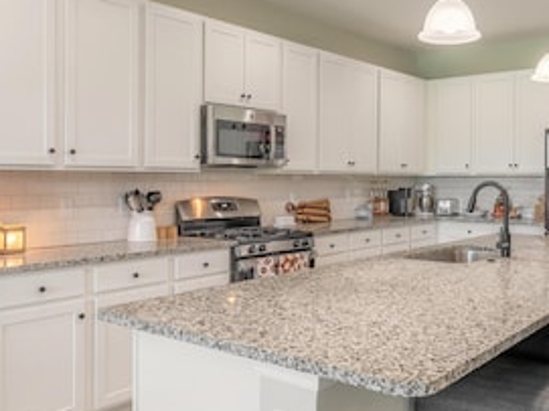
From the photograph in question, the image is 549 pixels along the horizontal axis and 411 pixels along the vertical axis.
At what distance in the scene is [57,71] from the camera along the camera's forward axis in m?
3.26

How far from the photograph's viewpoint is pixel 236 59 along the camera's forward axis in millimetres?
4121

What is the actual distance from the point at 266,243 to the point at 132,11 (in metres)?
1.61

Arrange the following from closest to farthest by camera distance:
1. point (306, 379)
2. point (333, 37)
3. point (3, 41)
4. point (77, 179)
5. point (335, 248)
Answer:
point (306, 379), point (3, 41), point (77, 179), point (335, 248), point (333, 37)

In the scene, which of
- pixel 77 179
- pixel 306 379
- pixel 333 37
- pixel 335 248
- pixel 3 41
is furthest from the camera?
pixel 333 37

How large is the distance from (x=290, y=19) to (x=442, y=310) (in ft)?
12.6

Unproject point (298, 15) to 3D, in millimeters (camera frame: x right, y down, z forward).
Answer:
(228, -1639, 5000)

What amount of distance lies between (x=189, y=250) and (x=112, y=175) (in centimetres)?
77

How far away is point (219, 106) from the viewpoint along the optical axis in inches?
156

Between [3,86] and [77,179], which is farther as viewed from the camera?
[77,179]

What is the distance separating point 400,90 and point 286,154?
1.74 metres

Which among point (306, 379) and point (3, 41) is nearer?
point (306, 379)

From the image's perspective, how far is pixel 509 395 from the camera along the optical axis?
1495 mm

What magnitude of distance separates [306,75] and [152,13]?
1425 mm

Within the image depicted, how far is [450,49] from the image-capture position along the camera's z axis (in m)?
6.09

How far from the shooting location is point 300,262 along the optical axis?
161 inches

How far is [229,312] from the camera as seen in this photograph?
166 centimetres

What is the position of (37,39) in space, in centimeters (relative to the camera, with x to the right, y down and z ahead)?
(-117, -85, 317)

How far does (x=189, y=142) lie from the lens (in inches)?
153

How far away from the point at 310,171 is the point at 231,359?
3.32 meters

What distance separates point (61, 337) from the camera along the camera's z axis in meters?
3.05

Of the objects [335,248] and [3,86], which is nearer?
[3,86]

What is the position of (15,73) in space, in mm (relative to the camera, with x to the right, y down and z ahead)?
(-1245, -657, 3116)
